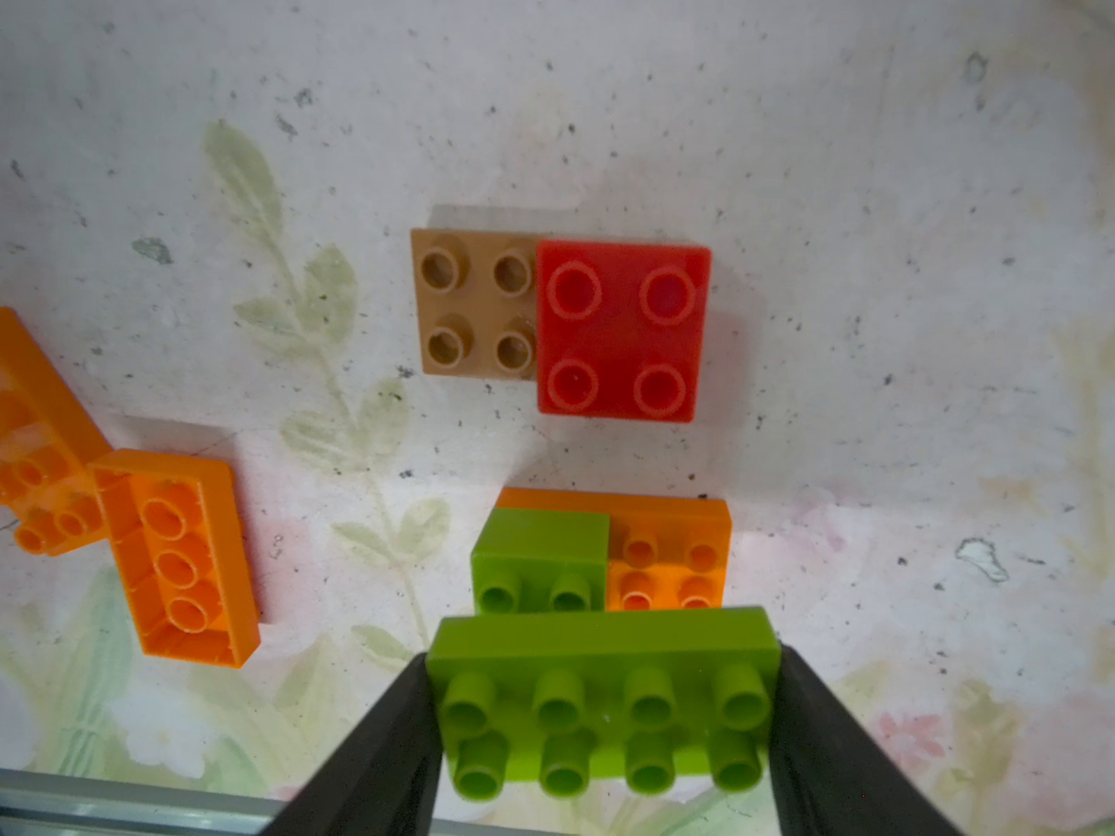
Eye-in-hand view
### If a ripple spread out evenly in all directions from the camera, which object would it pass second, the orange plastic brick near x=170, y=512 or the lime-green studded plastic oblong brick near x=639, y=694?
the orange plastic brick

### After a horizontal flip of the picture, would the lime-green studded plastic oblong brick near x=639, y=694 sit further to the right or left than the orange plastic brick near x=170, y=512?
left

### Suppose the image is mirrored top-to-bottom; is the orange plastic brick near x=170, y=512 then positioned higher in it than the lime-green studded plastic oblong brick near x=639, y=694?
no

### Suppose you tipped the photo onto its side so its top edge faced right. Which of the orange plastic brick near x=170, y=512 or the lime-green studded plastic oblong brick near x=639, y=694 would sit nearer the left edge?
the lime-green studded plastic oblong brick

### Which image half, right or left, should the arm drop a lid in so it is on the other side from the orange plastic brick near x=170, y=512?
right

